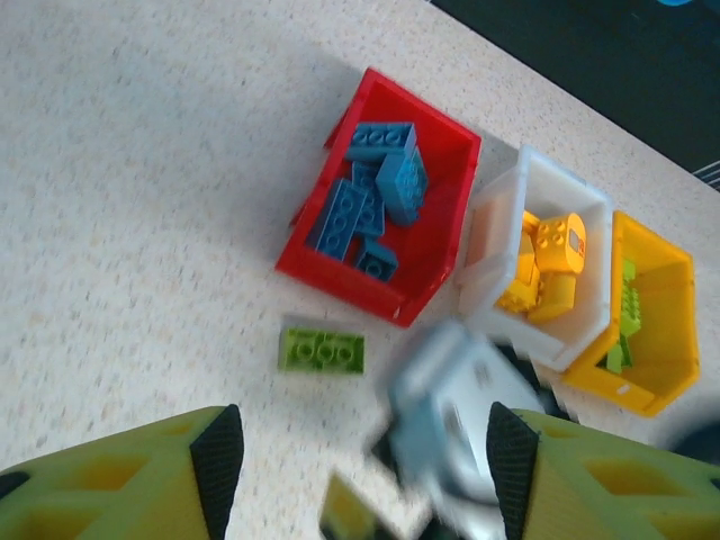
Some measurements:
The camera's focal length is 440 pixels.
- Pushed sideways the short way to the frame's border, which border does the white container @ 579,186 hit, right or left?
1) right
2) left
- 1
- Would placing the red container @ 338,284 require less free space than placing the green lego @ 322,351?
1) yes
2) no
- 2
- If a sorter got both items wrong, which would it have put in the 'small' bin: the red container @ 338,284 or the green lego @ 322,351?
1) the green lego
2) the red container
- 2
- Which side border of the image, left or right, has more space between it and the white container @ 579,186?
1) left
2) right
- 1
